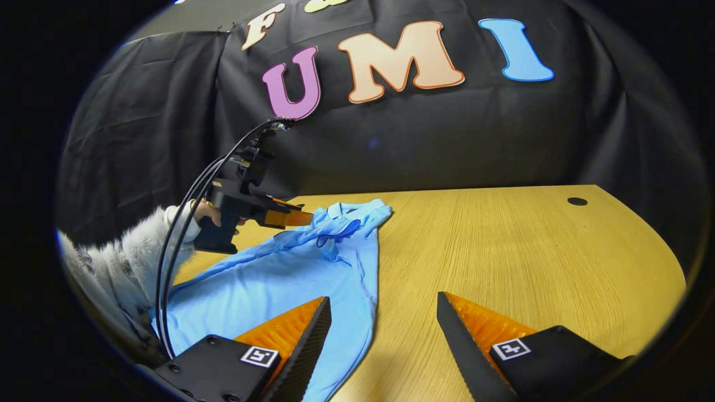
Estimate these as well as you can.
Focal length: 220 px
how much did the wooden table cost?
can't tell from the photo
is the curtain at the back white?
no, the curtain is black.
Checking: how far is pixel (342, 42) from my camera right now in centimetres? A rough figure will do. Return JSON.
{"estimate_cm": 55}
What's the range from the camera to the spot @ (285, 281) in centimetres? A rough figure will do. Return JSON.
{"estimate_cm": 32}
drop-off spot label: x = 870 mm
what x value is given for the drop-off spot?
870 mm
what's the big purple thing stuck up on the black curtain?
a letter u
